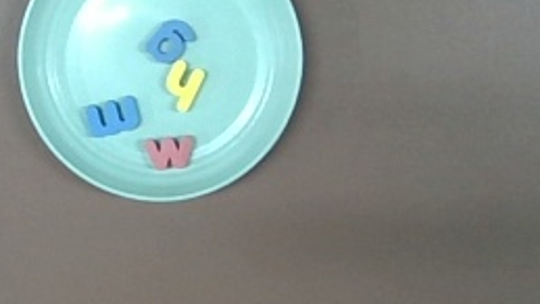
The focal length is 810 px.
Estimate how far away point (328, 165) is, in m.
0.60
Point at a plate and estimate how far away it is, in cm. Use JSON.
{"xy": [161, 38], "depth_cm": 57.6}
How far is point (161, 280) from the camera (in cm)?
61.9
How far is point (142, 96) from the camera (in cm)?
59.2
